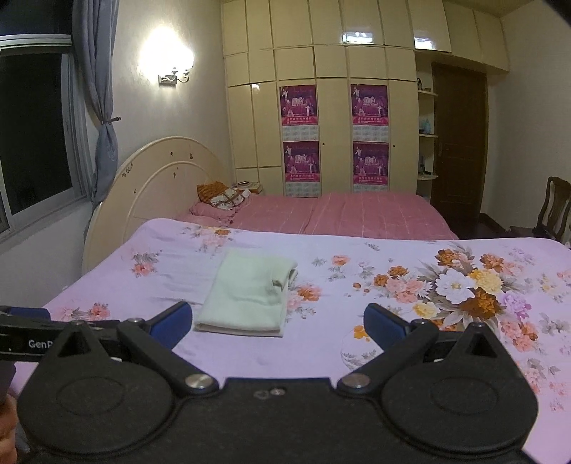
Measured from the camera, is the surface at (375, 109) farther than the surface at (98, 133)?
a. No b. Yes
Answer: b
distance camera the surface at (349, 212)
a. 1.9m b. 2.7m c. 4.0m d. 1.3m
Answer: a
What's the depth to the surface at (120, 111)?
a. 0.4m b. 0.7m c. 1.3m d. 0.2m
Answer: c
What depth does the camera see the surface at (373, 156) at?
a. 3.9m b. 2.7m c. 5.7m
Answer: b
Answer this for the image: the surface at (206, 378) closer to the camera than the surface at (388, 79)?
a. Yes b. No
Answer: a
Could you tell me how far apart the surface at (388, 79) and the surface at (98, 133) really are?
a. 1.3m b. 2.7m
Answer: b
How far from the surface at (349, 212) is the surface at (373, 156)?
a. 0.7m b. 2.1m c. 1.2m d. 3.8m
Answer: c
